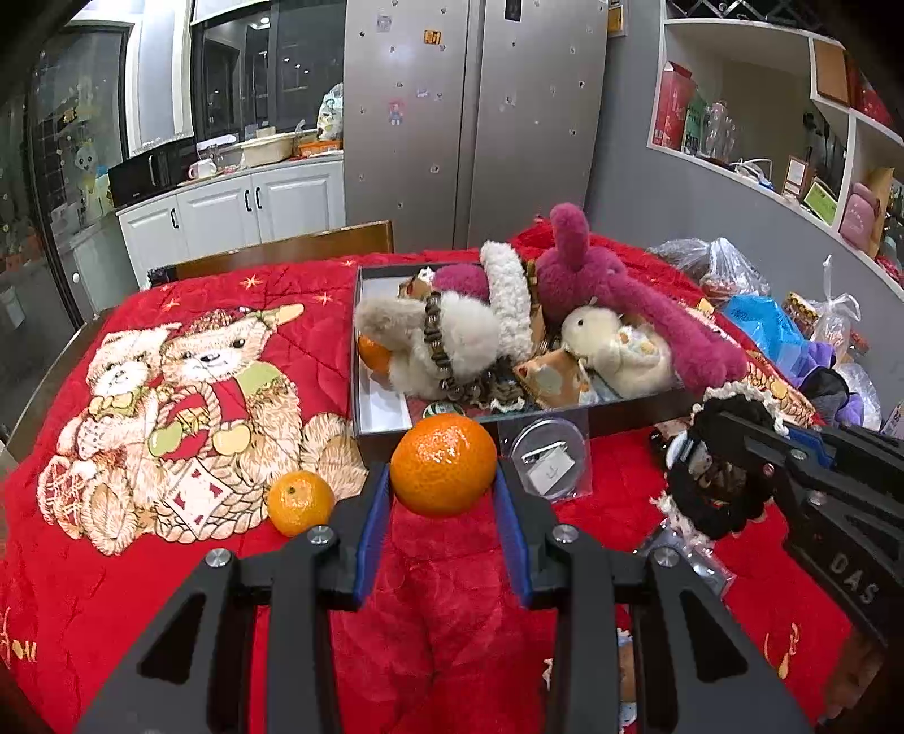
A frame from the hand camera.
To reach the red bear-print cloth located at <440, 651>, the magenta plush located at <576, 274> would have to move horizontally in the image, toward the left.
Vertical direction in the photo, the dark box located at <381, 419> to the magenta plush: up.
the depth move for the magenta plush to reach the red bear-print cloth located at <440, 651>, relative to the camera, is closer
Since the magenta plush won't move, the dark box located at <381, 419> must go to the right in the image to meet it.
